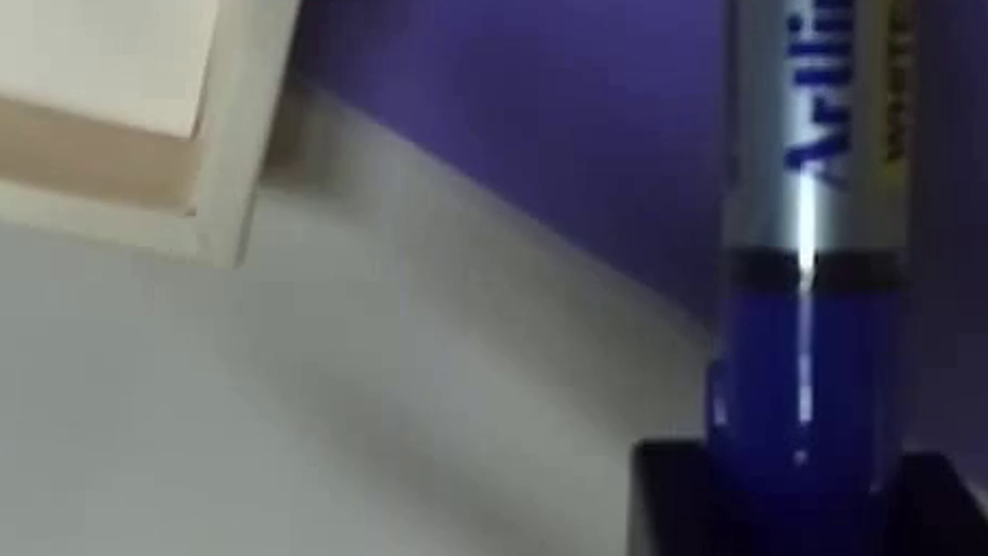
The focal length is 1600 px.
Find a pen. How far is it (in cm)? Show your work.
Location: (827, 197)
Opposite edges: (727, 109), (910, 114)
Size in pixels = √((910 - 727)² + (114 - 109)²) = 183 px
True size ≈ 1.7 cm
Distance = focal length × true size / size in pixels = 1600 × 1.7 / 183 = 14.9 cm
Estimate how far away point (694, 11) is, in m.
0.217
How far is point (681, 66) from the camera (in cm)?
22.1
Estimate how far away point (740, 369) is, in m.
0.155
